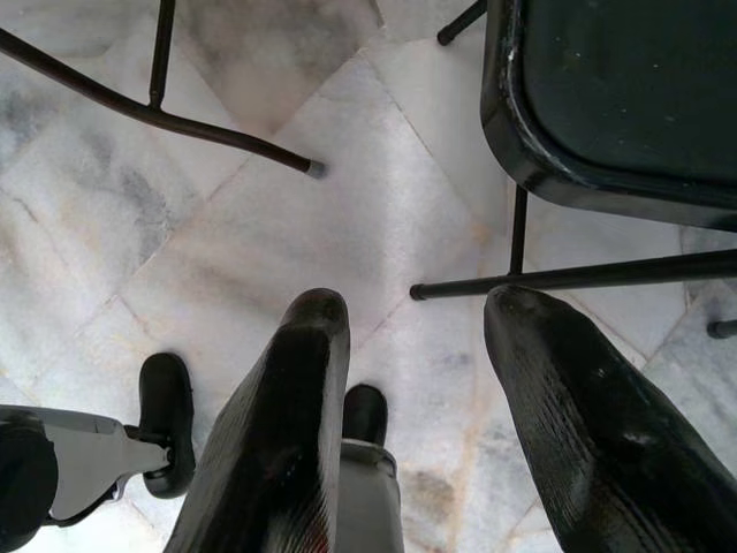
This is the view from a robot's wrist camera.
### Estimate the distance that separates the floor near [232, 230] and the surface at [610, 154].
547 mm

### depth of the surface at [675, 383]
659 mm

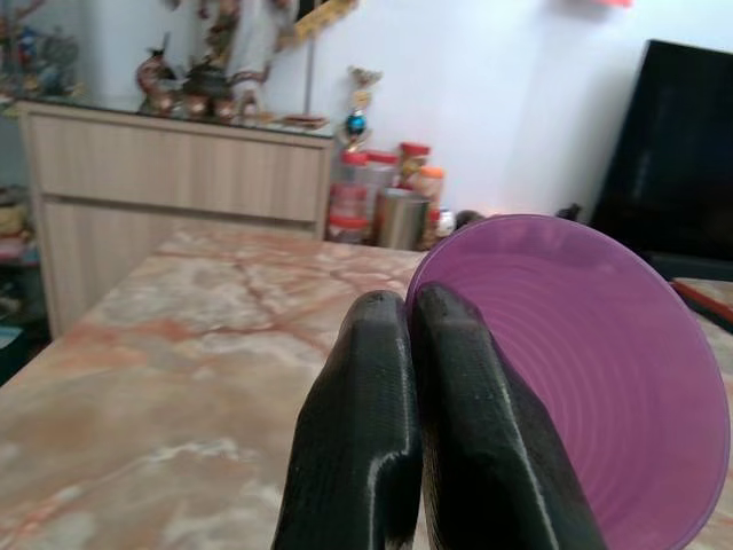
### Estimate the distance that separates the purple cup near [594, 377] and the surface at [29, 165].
1093 mm

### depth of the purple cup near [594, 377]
127 mm

